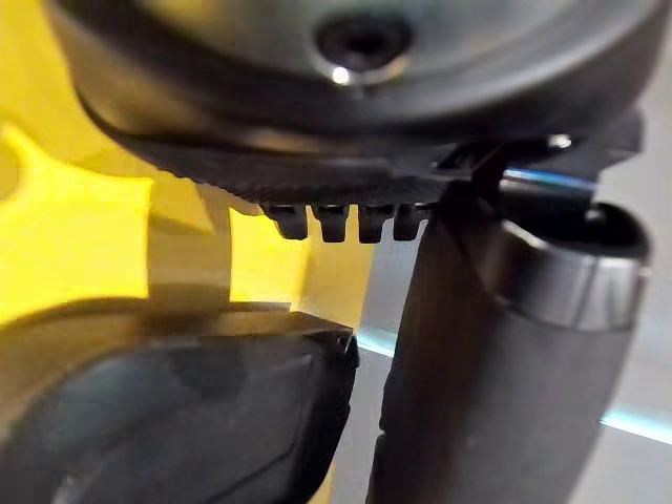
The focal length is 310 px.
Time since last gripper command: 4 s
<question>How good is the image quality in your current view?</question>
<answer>The picture is soft and somewhat blurry, with bright yellow areas and very dark parts in the foreground.</answer>
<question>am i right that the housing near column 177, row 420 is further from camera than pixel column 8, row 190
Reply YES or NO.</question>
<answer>YES.</answer>
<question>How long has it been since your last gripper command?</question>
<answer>4 seconds</answer>
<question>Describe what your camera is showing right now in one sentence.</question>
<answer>A close-up of dark, rounded mechanical parts, including a row of short black teeth and a thick black cylinder, in front of a bright yellow area and a grey surface with light streaks.</answer>
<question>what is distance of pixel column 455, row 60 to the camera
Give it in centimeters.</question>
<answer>3.8cm.</answer>
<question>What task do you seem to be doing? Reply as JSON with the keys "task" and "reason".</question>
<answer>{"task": "unclear", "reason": "dark mechanical parts fill most of the view and no object is clearly being handled"}</answer>
